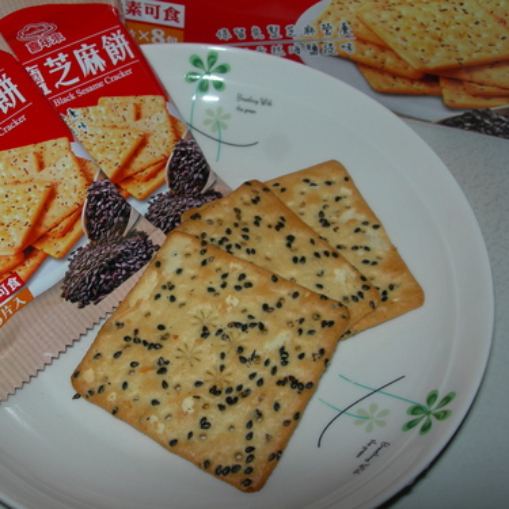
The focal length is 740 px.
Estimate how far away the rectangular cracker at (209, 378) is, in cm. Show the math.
Endpoints: (118, 305), (307, 406)
Physical size ≈ 7.4 cm
Apparent size = √((307 − 118)² + (406 − 305)²) = 214 px
Depth = focal length × physical size ÷ apparent size = 740 × 7.4 ÷ 214 = 25.6 cm
